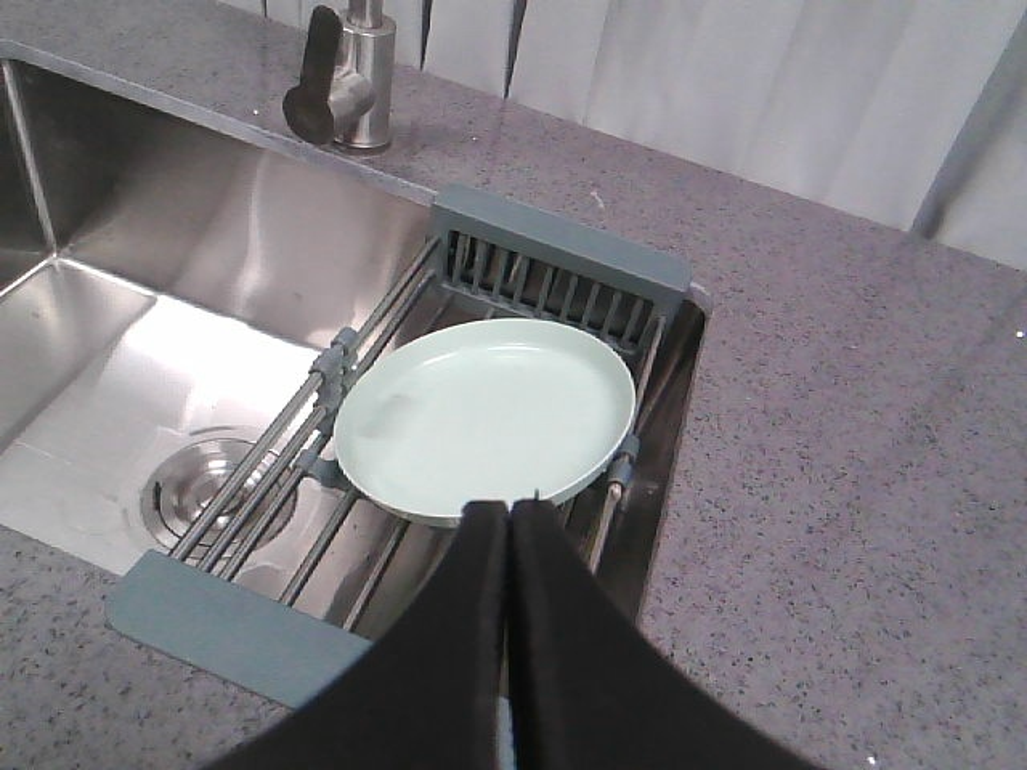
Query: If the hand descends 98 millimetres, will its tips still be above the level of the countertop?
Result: Yes.
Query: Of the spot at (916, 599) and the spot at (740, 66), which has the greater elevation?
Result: spot at (740, 66)
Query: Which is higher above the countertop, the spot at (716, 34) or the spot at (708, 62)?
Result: spot at (716, 34)
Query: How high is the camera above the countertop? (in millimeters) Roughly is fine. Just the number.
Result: 318
